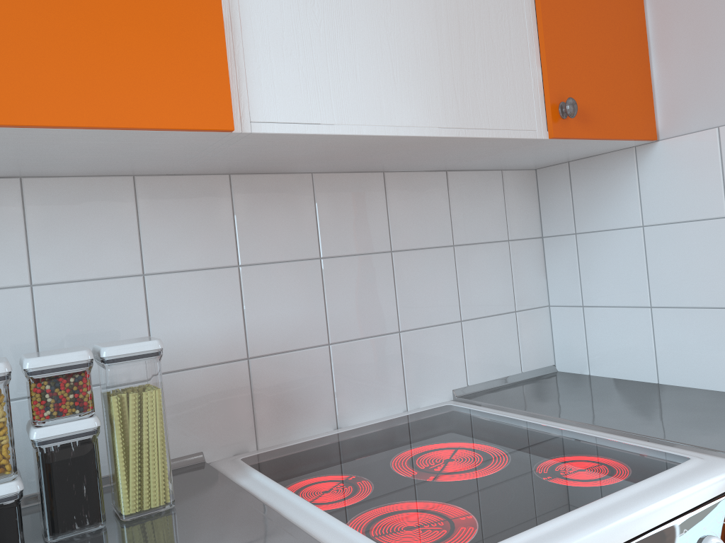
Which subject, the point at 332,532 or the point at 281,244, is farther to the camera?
the point at 281,244

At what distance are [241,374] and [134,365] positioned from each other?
0.33 metres

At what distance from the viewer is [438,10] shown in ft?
3.59

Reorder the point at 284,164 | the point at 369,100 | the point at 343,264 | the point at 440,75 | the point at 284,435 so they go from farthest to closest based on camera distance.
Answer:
1. the point at 343,264
2. the point at 284,435
3. the point at 284,164
4. the point at 440,75
5. the point at 369,100

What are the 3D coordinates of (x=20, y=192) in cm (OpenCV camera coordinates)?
(-55, -12, 106)

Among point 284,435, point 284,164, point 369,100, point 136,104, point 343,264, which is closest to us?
point 136,104

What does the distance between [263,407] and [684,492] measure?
749 mm

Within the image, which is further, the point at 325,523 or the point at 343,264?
the point at 343,264

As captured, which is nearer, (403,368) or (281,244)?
(281,244)

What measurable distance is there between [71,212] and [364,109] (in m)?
0.54

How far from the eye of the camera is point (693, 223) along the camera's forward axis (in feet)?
4.39

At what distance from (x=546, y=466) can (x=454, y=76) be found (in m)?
0.67

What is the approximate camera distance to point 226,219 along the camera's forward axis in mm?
1245

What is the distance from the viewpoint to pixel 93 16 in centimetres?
79

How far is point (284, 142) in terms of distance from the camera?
39.3 inches

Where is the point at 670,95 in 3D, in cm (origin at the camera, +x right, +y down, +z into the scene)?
(71, -37, 136)

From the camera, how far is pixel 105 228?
1.13m

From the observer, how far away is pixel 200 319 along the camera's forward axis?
121cm

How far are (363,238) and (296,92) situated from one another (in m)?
0.52

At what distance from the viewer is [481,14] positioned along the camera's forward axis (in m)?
1.15

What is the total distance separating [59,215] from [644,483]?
1.02 metres

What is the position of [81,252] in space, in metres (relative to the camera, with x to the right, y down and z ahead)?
(-0.46, -0.02, 1.10)

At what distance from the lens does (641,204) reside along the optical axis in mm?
1437
